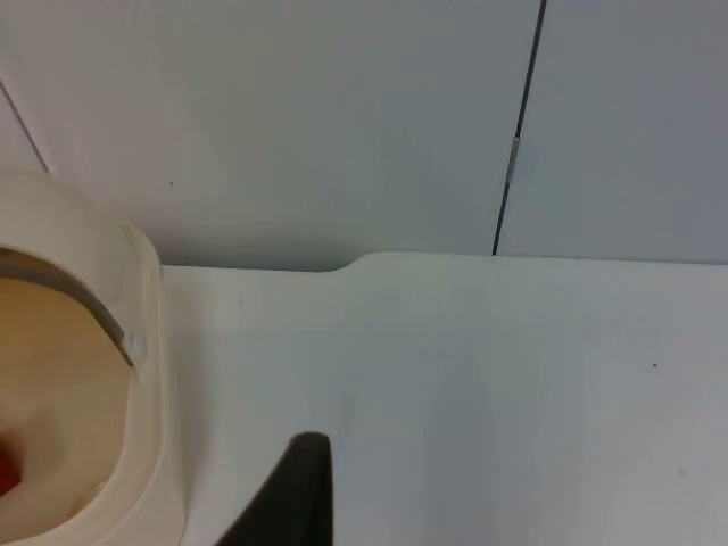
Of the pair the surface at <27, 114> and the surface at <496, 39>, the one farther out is the surface at <27, 114>.
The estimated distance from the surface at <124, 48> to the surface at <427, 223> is 11.4 inches.
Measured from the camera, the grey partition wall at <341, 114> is 21.3 inches away.
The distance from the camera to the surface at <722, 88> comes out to 19.4 inches.
